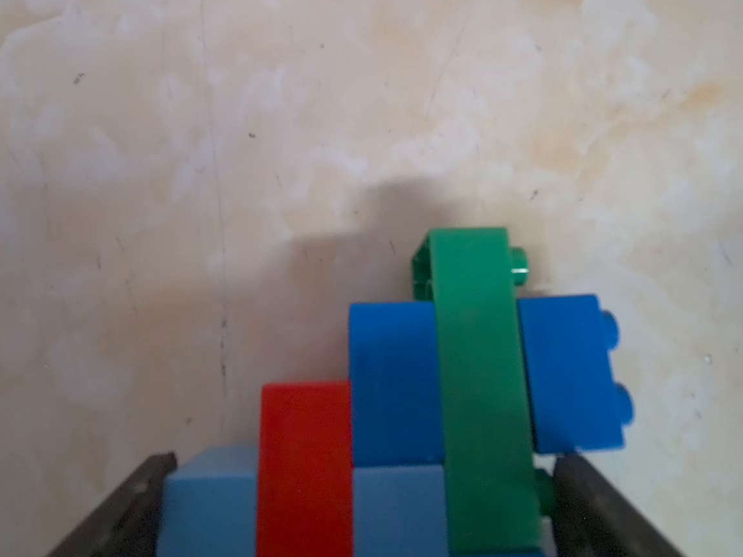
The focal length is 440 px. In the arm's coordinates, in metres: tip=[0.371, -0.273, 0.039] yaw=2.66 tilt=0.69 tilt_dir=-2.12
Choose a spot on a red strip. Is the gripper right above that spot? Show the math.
Red strip: at (305, 488)
Going straight down, the gripper lands at: (358, 447)
Error right in the image ~ -0.011 m
Error up in the image ~ 0.004 m
Image right, in the arm's axes = (cos(yaw), sin(yaw)) = (cos(2.66), sin(2.66)) = (-0.886, 0.463)
Image up, in the arm's axes = (-sin(yaw), cos(yaw)) = (-0.463, -0.886)
Move = error right * image right + error up * image up = -0.011 * (-0.886, 0.463) + 0.004 * (-0.463, -0.886) = (0.008, -0.009) m
Goal = tip + move = (0.371, -0.273) + (0.008, -0.009) = (0.379, -0.282) m
Length of the move = sqrt(0.008**2 + (-0.009)**2) = 0.012 m
Lined up (within 0.02 m)? 0.012 < 0.02, so yes
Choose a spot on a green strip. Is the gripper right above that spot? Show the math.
Green strip: at (475, 372)
Going straight down, the gripper lands at: (358, 447)
Error right in the image ~ 0.022 m
Error up in the image ~ 0.022 m
Image right, in the arm's axes = (cos(yaw), sin(yaw)) = (cos(2.66), sin(2.66)) = (-0.886, 0.463)
Image up, in the arm's axes = (-sin(yaw), cos(yaw)) = (-0.463, -0.886)
Move = error right * image right + error up * image up = 0.022 * (-0.886, 0.463) + 0.022 * (-0.463, -0.886) = (-0.030, -0.009) m
Goal = tip + move = (0.371, -0.273) + (-0.030, -0.009) = (0.341, -0.282) m
Length of the move = sqrt((-0.030)**2 + (-0.009)**2) = 0.031 m
Lined up (within 0.02 m)? 0.031 >= 0.02, so no
